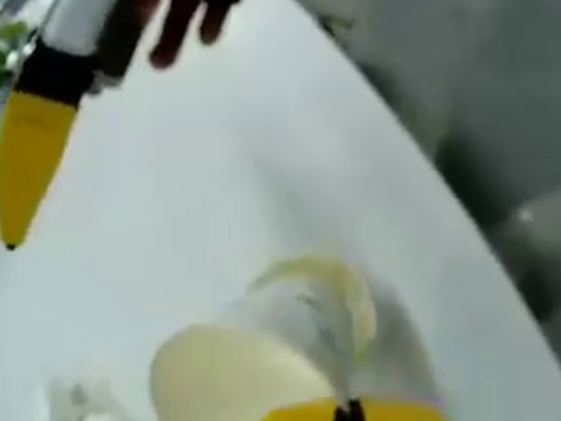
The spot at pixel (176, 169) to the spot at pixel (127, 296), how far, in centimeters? 13.6 cm
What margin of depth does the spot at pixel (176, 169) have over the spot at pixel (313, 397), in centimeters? 27.9 cm
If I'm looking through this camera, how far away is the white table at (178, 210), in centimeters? 35.4 cm
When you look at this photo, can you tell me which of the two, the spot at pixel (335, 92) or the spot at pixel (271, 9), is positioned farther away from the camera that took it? The spot at pixel (271, 9)
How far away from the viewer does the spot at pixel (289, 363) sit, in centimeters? 9.6 cm
